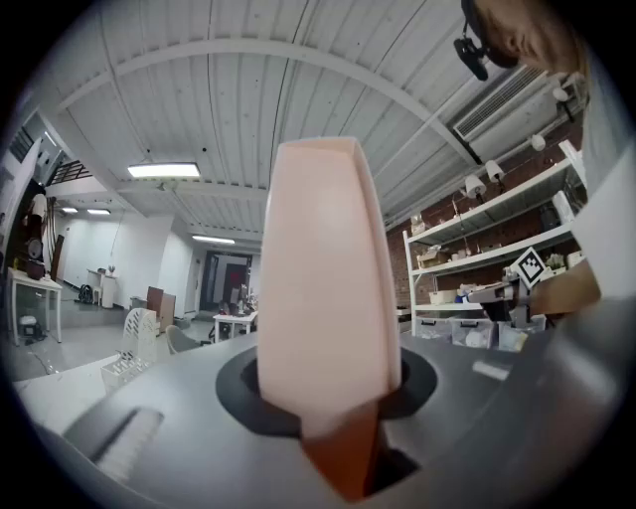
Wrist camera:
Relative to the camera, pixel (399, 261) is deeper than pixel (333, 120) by 1.4 metres.
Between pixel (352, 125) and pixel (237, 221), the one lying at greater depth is pixel (237, 221).
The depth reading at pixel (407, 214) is 2.6 metres.
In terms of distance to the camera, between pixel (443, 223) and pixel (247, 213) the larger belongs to pixel (247, 213).
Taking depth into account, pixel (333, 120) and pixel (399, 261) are 2.6 metres apart.
